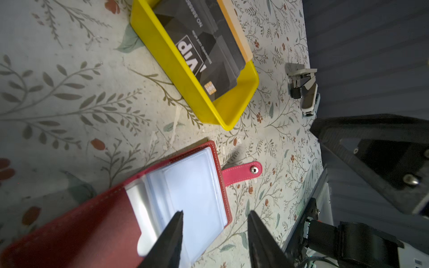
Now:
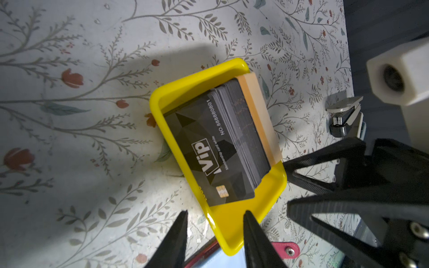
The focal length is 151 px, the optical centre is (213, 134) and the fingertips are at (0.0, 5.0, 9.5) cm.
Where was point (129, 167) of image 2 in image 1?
[83, 43]
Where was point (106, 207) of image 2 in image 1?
[54, 74]
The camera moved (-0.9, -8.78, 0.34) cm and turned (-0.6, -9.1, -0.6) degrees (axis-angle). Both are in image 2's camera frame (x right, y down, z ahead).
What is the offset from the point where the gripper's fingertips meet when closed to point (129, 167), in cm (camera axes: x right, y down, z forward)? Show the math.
Same point in image 1: (83, 43)
Lens distortion: small
Without the rotation = (83, 43) rotated by (0.6, 9.1, 0.6) degrees = (120, 50)
Disparity in y = 50 − 167 = -117 px
Pixels from centre = 50 − 134 = -84 px
Depth = (focal length × move down − pixels from centre × move ahead) / disparity = (151 × (-8.78) − (-84) × 0.34) / (-117) = (-1325.78 − (-28.56)) / (-117) = -1297.22 / (-117) = 11.1 cm
Right of the camera = (x − centre x) × depth / focal length = (129 − 213) × 11.1 / 151 = -6.2 cm
Down from the camera = (y − centre y) × depth / focal length = (167 − 134) × 11.1 / 151 = 2.4 cm
From the fingertips = (right, down, depth) − fingertips = (-6.2, 2.4, 11.1) − (0.0, 5.0, 9.5) = (-6.2, -2.6, 1.6) cm
Is that point where the fingertips would close? no
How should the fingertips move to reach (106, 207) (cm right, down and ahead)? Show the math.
Same point in image 1: (54, 74)
Lens distortion: small
Without the rotation = (54, 74) rotated by (0.6, 9.1, 0.6) degrees = (98, 79)
Disparity in y = 79 − 207 = -128 px
Pixels from centre = 79 − 134 = -55 px
Depth = (focal length × move down − pixels from centre × move ahead) / disparity = (151 × (-8.78) − (-55) × 0.34) / (-128) = (-1325.78 − (-18.7)) / (-128) = -1307.08 / (-128) = 10.2 cm
Right of the camera ≈ -7.3 cm
Down from the camera ≈ 4.7 cm
From the fingertips = (right, down, depth) − fingertips = (-7.3, 4.7, 10.2) − (0.0, 5.0, 9.5) = (-7.3, -0.3, 0.7) cm
Is that point where the fingertips would close? no
